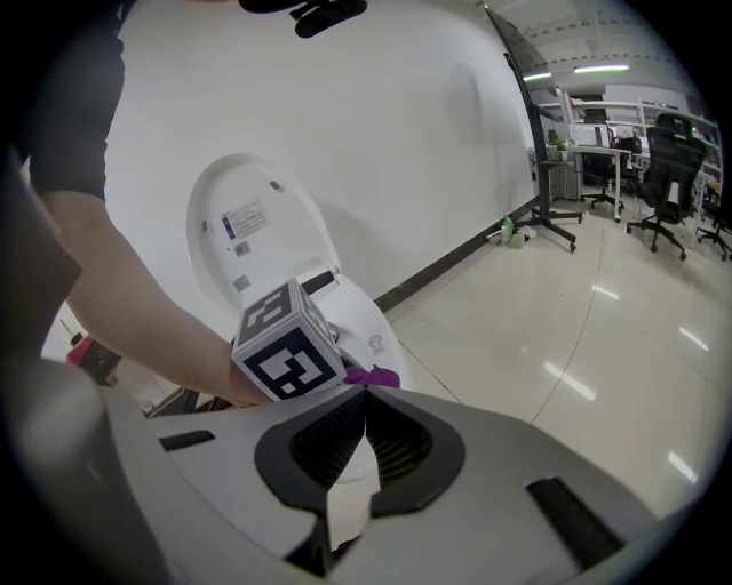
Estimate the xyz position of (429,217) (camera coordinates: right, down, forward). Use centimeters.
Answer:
(39.2, -47.5, 100.8)

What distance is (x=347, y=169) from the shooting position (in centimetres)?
71.0

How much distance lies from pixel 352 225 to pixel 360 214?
0.071 metres

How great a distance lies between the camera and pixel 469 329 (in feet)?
2.405

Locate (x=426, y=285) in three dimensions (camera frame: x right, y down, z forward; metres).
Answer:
(0.407, -0.052, 1.164)

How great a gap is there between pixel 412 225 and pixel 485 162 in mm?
1017

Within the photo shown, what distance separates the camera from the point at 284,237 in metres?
0.537

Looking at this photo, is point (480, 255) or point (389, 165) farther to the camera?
point (480, 255)

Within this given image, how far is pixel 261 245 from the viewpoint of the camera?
51.1cm

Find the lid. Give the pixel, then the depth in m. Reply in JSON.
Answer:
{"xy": [247, 227], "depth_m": 0.488}

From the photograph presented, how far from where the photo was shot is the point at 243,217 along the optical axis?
1.563 ft

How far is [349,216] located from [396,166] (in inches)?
15.69

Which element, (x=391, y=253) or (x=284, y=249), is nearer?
(x=284, y=249)

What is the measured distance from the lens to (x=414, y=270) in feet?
3.547

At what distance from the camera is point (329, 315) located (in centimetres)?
45.4

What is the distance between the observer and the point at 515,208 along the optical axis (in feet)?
4.779

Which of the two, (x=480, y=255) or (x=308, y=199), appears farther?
(x=480, y=255)

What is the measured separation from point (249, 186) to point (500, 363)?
43.37 inches
